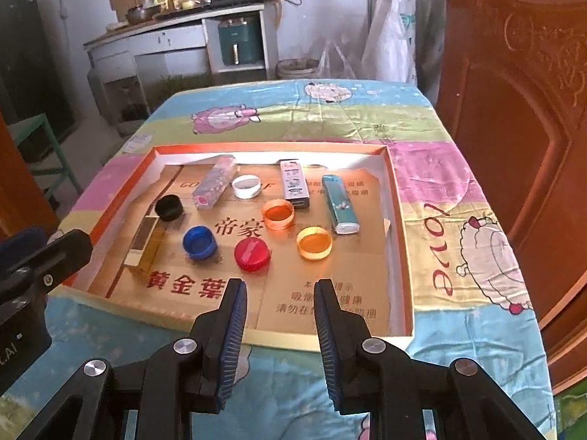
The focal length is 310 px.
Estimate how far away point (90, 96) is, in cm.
223.4
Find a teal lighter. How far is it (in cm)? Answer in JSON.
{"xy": [340, 203], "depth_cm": 28.9}
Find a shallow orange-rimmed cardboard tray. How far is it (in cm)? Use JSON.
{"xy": [402, 266], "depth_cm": 22.4}
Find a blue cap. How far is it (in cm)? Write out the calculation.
Position in the image: (199, 241)
Edges: (184, 251), (214, 236)
Apparent size = sqrt((214 - 184)**2 + (251 - 236)**2) = 34 px
Real size ~ 3.1 cm
Distance = focal length * real size / apparent size = 310 * 3.1 / 34 = 28.3 cm
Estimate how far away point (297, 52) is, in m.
1.887
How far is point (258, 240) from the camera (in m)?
0.263
